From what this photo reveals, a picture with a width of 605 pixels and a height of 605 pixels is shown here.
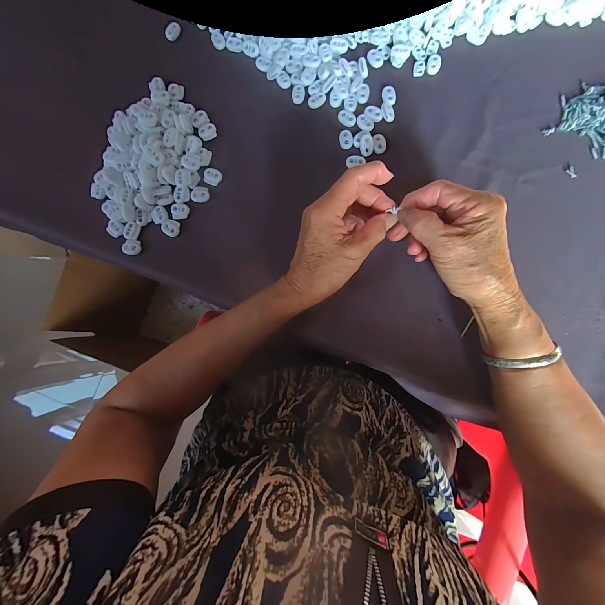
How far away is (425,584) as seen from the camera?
0.559ft

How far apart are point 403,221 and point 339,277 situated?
82mm

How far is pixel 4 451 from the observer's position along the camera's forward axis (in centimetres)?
97.1

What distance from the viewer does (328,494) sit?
20.2cm

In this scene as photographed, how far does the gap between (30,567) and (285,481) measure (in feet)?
0.466

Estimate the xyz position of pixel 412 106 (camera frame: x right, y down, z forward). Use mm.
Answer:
(131, -233, 319)

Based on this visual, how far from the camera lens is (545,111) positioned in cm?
30.9

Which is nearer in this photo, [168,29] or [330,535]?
[330,535]

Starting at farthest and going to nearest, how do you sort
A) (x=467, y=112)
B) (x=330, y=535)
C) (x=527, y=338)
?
(x=467, y=112)
(x=527, y=338)
(x=330, y=535)

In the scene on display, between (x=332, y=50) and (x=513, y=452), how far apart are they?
0.486 m

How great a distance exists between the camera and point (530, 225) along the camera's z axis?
0.300 metres

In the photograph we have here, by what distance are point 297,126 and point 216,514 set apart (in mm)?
389

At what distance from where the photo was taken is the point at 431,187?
9.27 inches

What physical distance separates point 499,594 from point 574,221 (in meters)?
0.404

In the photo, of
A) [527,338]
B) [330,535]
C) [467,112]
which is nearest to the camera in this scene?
[330,535]

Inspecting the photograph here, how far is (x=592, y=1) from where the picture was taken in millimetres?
308

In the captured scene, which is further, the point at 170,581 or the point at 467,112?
the point at 467,112

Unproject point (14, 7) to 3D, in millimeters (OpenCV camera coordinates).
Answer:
(-427, -438, 397)

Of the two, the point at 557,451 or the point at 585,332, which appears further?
the point at 585,332

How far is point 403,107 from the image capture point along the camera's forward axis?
0.318 m

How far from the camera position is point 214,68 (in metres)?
0.344

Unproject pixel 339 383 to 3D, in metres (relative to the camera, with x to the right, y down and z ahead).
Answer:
(0.044, 0.097, 0.321)

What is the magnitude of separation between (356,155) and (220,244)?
196 mm
